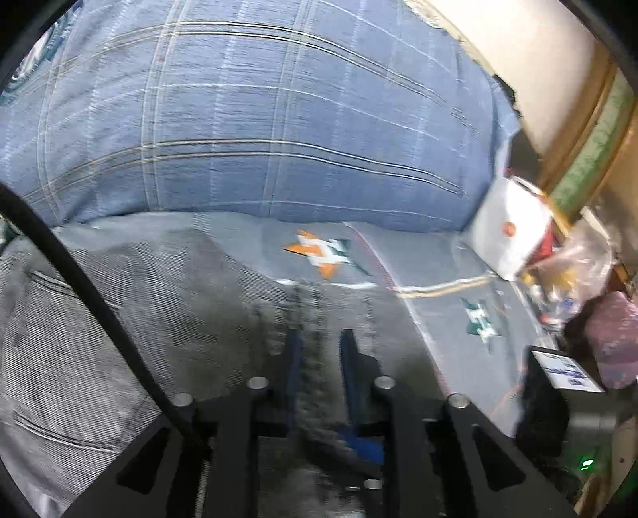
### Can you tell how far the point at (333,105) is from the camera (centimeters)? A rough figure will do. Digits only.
27

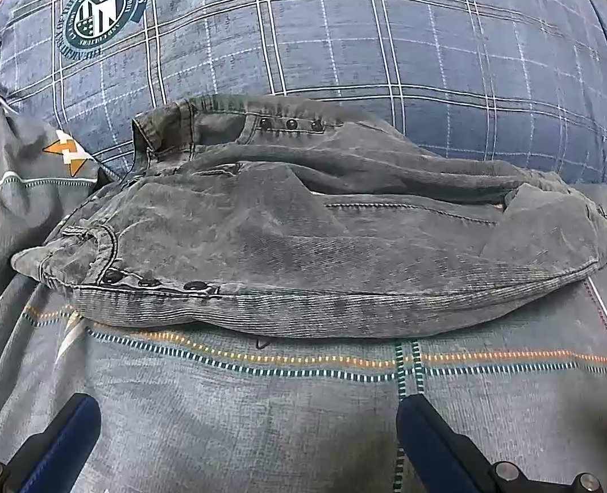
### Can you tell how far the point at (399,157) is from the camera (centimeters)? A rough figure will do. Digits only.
33

